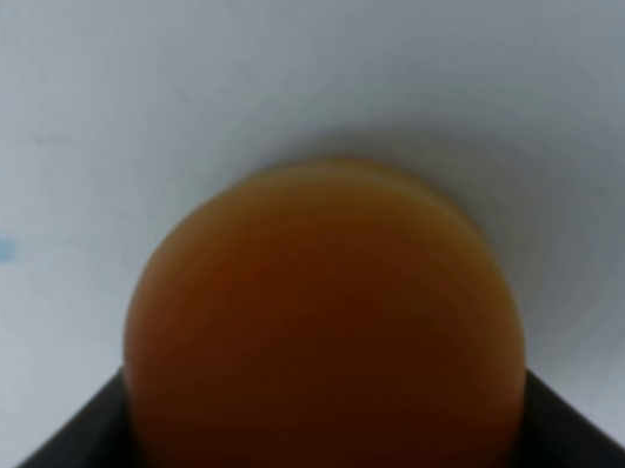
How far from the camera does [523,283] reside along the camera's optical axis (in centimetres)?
13.9

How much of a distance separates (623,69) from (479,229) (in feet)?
0.120

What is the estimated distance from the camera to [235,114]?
131 millimetres

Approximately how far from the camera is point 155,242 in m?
0.142

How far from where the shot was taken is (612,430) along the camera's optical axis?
150 millimetres

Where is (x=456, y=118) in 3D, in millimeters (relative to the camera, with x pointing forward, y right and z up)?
(128, 26, 21)

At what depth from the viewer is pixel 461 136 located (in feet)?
0.424

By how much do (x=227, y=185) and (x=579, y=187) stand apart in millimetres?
65

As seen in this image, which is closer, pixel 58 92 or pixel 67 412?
pixel 58 92

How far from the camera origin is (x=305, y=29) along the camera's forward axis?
124 mm

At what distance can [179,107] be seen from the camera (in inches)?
5.17

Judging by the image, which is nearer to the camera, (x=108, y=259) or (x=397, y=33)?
(x=397, y=33)

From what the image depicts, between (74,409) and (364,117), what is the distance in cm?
9.1

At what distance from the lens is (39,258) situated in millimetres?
146

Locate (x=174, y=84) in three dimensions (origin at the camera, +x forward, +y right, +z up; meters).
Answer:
(0.130, -0.025, 0.027)

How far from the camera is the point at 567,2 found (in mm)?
119

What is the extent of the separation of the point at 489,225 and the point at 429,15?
40 millimetres

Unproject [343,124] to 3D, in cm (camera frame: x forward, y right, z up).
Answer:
(13.0, 0.6, 2.0)

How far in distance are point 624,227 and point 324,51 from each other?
0.208ft

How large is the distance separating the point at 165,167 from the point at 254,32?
31 millimetres
